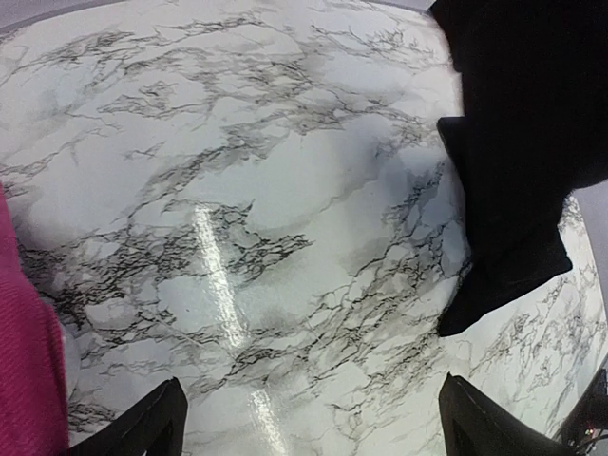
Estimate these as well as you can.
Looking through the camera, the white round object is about 6.9 inches away.
